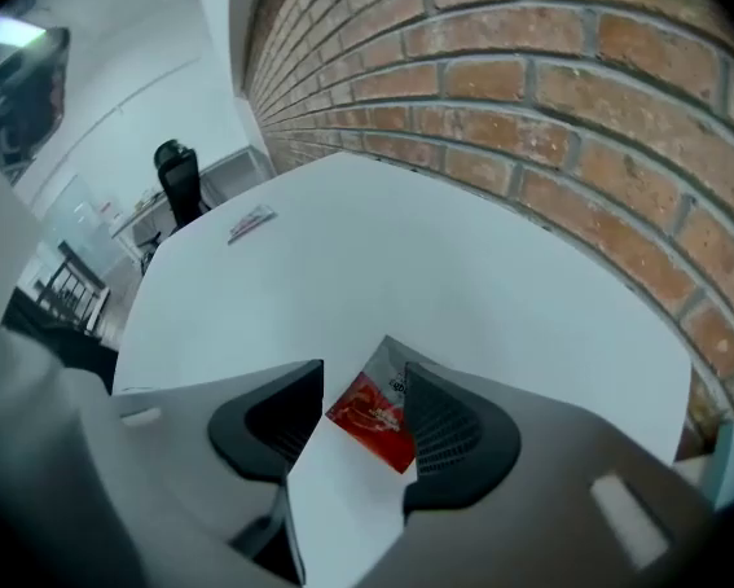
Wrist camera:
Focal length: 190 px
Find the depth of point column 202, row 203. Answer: 1068 mm
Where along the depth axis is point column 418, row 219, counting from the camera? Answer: 214 mm
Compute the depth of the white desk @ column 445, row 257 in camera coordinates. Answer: 173 mm
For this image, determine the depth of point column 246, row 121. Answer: 1508 mm
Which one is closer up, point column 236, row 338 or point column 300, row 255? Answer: point column 236, row 338
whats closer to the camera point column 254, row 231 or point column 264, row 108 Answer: point column 254, row 231
